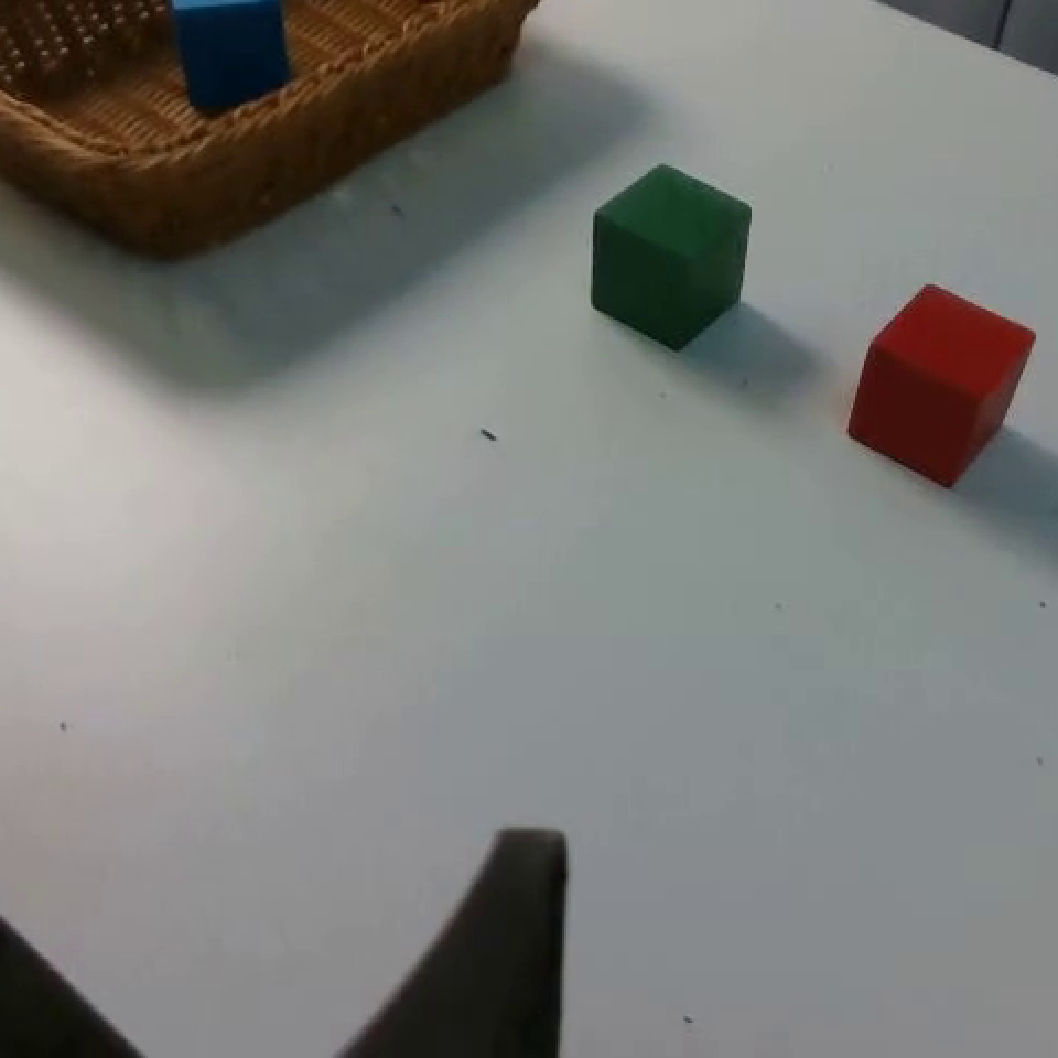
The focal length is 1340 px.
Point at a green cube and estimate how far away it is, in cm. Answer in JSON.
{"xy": [673, 236], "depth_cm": 56.0}
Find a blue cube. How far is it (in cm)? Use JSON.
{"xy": [228, 38], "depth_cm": 64.5}
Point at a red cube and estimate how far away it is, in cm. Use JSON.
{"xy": [944, 369], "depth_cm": 51.6}
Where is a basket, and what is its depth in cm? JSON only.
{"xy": [67, 93], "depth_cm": 67.8}
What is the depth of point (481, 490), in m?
0.53
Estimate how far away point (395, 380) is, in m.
0.57
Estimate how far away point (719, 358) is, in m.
0.59
